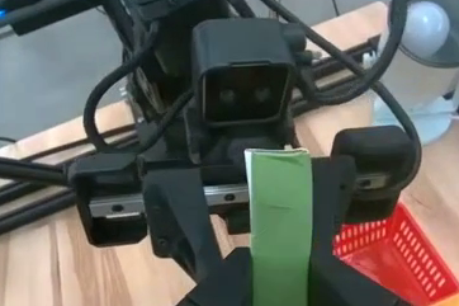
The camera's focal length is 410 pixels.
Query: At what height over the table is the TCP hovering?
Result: 35.4 cm
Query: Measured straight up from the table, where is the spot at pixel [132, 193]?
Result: 28.5 cm
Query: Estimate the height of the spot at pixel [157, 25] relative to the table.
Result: 32.1 cm
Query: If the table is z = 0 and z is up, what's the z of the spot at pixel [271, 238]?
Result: 37.1 cm
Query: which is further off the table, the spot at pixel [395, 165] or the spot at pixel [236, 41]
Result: The spot at pixel [236, 41]
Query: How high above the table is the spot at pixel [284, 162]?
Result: 38.3 cm
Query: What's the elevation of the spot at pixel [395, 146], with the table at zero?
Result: 27.2 cm
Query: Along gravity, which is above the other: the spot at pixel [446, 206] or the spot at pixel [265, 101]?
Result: The spot at pixel [265, 101]
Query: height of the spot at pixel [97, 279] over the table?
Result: 0.0 cm
